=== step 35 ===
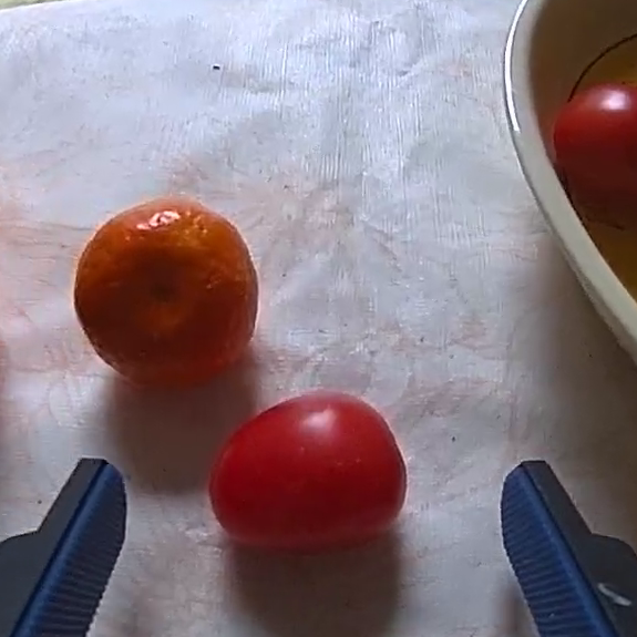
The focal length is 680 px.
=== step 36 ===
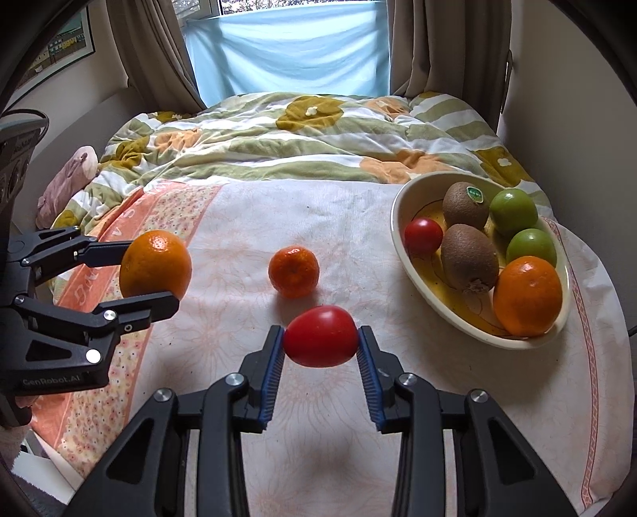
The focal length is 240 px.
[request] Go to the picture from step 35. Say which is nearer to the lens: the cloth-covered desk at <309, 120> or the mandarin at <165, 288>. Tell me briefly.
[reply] Closer: the mandarin
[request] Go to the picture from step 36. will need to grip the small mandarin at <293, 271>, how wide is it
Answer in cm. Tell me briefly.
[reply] About 3.8cm across.
